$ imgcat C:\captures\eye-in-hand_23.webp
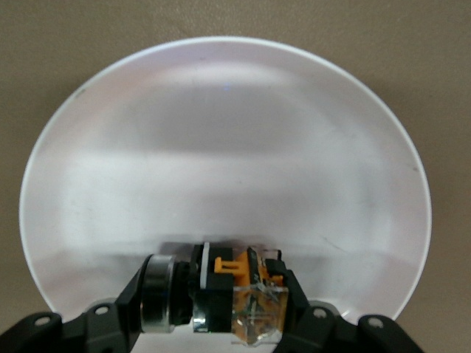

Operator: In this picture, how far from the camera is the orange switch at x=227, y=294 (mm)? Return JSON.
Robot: {"result_mm": 119}
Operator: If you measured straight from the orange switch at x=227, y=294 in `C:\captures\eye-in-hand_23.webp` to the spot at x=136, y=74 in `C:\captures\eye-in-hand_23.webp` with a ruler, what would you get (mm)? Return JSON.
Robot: {"result_mm": 97}
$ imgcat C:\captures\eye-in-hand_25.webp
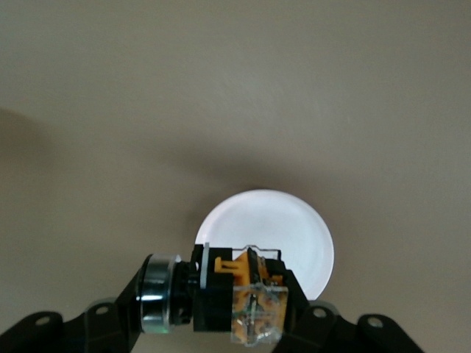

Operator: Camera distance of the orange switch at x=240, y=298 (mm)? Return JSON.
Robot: {"result_mm": 119}
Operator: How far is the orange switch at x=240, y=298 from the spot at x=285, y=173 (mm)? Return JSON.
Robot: {"result_mm": 276}
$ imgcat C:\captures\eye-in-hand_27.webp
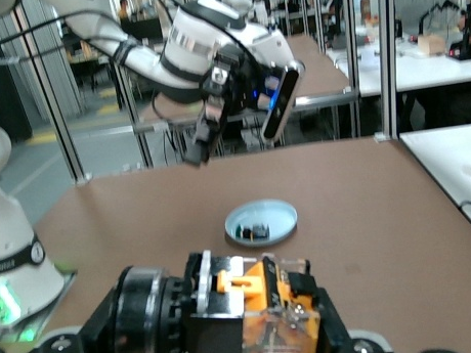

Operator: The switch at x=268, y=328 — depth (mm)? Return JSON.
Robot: {"result_mm": 122}
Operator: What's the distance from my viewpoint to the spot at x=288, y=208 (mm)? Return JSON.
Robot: {"result_mm": 1036}
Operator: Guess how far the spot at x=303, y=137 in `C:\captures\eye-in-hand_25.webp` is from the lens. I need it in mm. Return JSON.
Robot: {"result_mm": 373}
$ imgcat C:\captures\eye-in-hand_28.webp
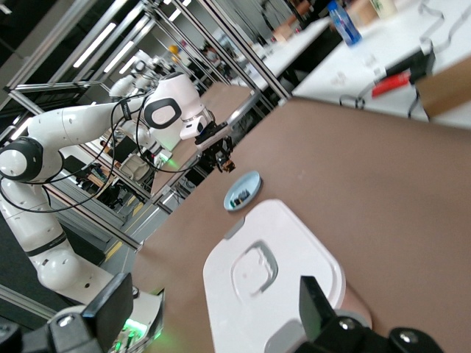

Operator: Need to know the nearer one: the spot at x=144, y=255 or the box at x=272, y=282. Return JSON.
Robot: {"result": "box at x=272, y=282"}
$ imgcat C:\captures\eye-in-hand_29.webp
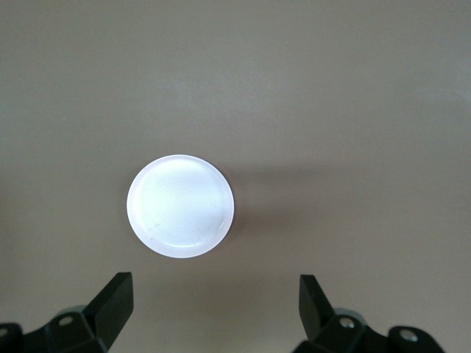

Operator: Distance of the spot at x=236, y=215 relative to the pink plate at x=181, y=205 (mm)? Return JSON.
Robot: {"result_mm": 102}
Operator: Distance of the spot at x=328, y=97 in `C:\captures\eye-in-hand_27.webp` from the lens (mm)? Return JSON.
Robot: {"result_mm": 2016}
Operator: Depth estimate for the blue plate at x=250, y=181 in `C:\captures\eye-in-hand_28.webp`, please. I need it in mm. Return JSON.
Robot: {"result_mm": 1106}
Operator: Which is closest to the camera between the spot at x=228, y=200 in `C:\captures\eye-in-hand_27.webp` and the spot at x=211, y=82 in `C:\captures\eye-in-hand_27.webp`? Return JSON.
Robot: {"result": "spot at x=211, y=82 in `C:\\captures\\eye-in-hand_27.webp`"}
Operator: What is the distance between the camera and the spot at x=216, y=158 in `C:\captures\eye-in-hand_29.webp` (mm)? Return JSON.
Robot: {"result_mm": 504}
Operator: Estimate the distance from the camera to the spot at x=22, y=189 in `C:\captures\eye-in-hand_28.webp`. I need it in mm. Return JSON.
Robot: {"result_mm": 743}
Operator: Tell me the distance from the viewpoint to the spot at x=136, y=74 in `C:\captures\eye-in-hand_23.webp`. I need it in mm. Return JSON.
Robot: {"result_mm": 112}
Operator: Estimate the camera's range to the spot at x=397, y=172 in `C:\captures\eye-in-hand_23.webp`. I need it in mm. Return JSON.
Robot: {"result_mm": 127}
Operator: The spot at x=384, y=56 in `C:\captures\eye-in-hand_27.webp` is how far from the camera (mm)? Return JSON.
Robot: {"result_mm": 1261}
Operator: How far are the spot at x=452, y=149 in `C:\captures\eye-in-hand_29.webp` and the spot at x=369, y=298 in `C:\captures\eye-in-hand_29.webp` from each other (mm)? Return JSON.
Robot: {"result_mm": 320}
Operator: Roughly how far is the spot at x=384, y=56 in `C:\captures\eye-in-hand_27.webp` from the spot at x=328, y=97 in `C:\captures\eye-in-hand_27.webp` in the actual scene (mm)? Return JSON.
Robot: {"result_mm": 755}
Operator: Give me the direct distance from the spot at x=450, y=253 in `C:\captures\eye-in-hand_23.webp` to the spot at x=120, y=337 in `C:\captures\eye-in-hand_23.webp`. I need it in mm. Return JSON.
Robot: {"result_mm": 166}
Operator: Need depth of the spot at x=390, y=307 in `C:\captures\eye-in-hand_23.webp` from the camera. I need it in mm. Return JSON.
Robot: {"result_mm": 142}
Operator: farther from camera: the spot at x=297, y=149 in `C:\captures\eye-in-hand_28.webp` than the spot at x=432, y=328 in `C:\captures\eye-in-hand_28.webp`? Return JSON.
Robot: {"result": true}
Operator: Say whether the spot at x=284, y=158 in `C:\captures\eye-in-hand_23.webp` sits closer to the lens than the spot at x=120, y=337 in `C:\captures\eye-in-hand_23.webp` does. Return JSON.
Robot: {"result": false}
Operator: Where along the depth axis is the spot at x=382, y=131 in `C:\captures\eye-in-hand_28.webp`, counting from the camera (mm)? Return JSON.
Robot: {"result_mm": 763}
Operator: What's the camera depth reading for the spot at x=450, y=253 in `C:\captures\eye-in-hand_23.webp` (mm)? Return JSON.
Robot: {"result_mm": 152}
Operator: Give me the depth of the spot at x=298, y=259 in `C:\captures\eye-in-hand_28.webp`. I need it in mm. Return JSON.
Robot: {"result_mm": 450}
